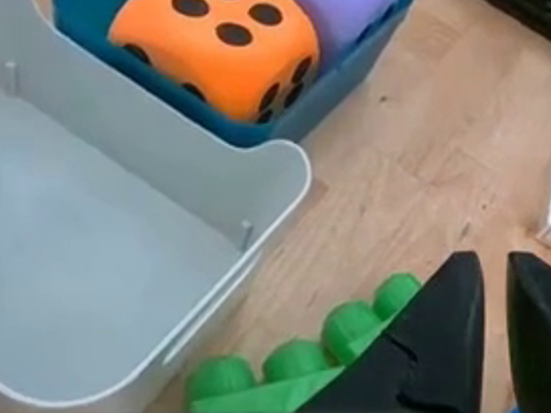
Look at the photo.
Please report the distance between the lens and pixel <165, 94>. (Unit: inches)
12.3 in
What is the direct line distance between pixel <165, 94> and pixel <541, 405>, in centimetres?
25.7 cm
